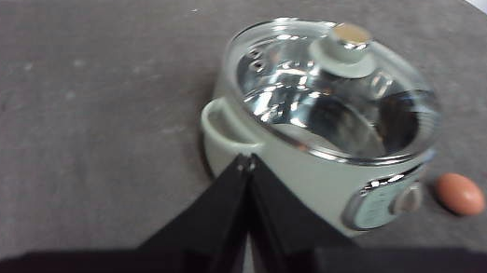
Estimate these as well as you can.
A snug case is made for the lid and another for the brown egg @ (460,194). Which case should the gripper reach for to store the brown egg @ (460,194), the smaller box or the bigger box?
The smaller box
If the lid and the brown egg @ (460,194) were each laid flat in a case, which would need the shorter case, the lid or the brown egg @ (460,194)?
The brown egg
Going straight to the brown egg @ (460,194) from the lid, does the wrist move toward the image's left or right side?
Right
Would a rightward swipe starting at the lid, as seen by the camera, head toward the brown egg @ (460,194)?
Yes
